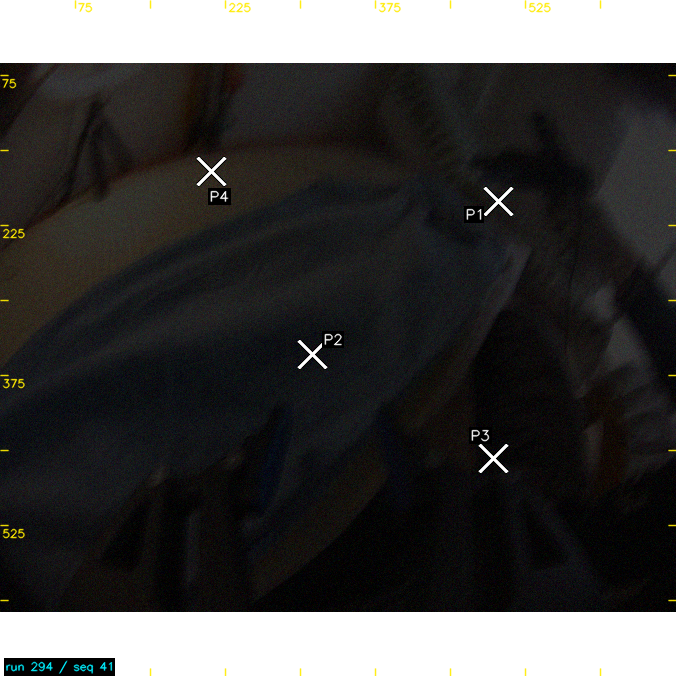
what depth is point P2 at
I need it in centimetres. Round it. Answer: 16 centimeters
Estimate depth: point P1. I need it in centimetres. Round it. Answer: 77 centimeters
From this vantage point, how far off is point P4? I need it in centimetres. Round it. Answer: 33 centimeters
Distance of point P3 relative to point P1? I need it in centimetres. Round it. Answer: 101 centimeters
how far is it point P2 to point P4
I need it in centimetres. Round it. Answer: 40 centimeters
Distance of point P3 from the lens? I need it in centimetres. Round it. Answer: 22 centimeters
